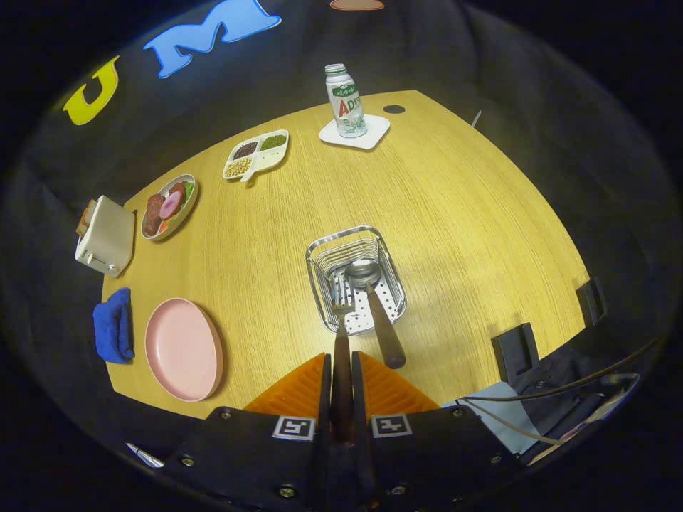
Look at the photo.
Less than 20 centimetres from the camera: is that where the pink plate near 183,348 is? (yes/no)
No
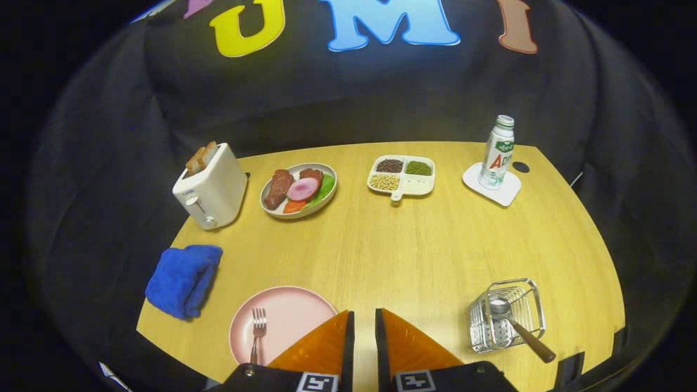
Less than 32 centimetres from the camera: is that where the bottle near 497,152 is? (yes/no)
No
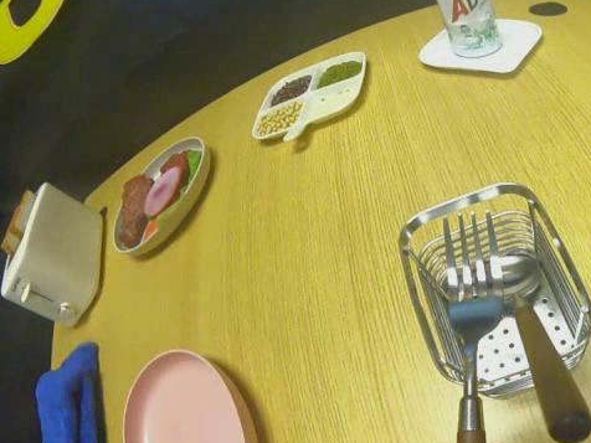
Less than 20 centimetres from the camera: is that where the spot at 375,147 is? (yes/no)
No
